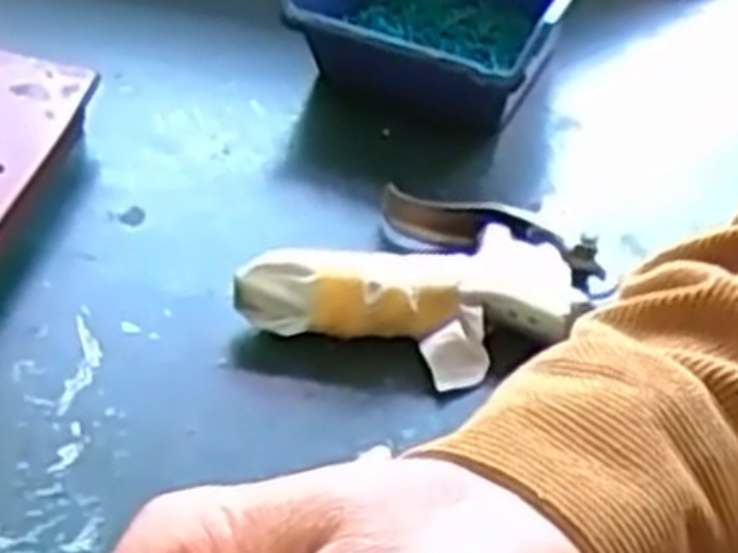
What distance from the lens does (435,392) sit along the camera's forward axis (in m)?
0.425

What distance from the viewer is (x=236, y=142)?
1.689 ft

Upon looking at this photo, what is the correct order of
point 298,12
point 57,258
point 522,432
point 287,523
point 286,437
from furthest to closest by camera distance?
point 298,12, point 57,258, point 286,437, point 522,432, point 287,523

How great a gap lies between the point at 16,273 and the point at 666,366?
253 mm

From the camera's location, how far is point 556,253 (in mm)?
459

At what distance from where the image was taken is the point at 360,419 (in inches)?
16.35

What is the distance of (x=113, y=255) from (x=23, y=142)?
0.179 feet

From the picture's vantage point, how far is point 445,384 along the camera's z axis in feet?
1.400

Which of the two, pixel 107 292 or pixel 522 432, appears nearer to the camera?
pixel 522 432

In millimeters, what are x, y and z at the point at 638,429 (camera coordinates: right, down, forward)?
(53, 30, 258)

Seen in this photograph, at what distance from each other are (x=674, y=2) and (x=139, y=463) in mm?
399

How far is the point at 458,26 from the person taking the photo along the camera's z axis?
23.00 inches

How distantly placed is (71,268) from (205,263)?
4.9 centimetres

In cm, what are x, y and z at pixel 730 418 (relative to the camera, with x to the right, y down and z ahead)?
(7.5, 2.9, 27.5)

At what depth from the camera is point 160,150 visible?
1.665 ft

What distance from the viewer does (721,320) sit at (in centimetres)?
29.1

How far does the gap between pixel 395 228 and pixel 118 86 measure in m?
0.142

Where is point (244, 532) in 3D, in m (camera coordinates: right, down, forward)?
(-0.023, 0.046, 0.230)

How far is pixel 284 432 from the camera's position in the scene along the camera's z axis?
0.407 meters

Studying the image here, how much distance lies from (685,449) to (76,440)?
202 mm

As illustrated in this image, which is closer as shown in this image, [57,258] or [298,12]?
[57,258]

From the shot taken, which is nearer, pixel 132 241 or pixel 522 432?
pixel 522 432

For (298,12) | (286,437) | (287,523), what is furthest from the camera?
(298,12)
